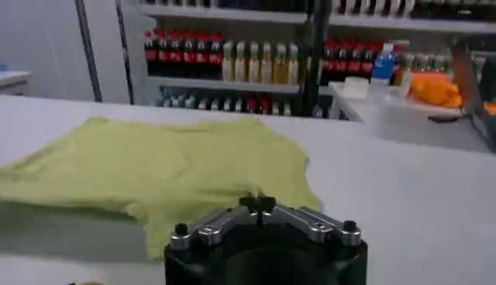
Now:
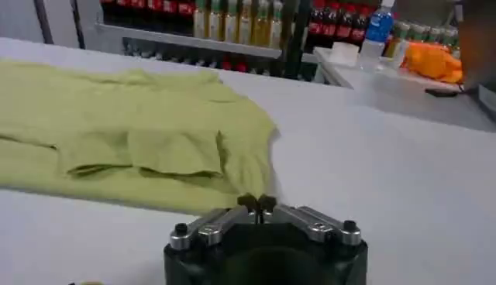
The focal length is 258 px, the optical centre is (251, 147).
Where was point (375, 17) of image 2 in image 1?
[378, 59]
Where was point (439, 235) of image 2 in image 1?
[427, 229]
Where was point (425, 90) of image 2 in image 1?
[428, 118]
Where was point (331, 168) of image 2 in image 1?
[350, 188]
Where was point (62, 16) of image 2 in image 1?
[108, 70]
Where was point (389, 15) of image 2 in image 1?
[390, 56]
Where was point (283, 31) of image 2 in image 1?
[299, 70]
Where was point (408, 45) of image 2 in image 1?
[412, 76]
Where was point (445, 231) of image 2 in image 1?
[431, 227]
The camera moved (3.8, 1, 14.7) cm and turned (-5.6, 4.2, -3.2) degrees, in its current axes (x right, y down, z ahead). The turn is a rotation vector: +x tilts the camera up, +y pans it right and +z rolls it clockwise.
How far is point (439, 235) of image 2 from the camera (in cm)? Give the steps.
Match in image 1: (427, 229)
Lens distortion: small
Corrected for the turn = (427, 229) rotated by (5.6, -4.2, 3.2) degrees = (393, 207)
Disparity in x = 393 - 439 = -46 px
Pixels from centre = 393 - 251 = 142 px
Depth = (focal length * move right - pixels from centre * move ahead) / disparity = (258 * 3.8 - 142 * 14.7) / (-46) = (980.4 - 2087.4) / (-46) = -1107 / (-46) = 24.1 cm
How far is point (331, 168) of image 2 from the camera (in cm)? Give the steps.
Match in image 1: (350, 188)
Lens distortion: small
Corrected for the turn = (350, 188) rotated by (5.6, -4.2, 3.2) degrees = (326, 167)
Disparity in x = 326 - 331 = -5 px, too small to triangulate
Estimated depth ≈ 30.8 cm
